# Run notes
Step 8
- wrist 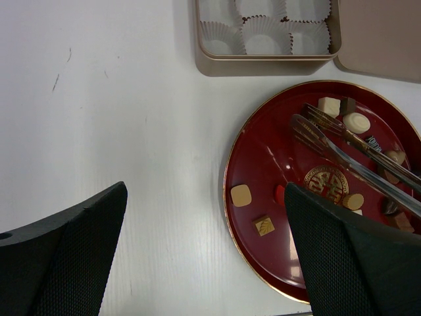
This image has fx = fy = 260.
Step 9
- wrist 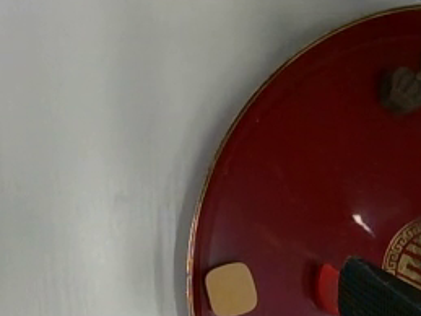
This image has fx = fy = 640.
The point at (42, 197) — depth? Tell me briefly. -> Roughly 0.337 m.
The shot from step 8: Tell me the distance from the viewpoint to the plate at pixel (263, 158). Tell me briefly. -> I'd estimate 0.355 m.
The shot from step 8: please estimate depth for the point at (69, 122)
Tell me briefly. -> Somewhere near 0.334 m.
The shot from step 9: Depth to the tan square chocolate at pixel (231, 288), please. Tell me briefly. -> It's roughly 0.338 m from the lens.
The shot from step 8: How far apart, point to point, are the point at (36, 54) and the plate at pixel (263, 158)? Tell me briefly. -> They're about 0.330 m apart.
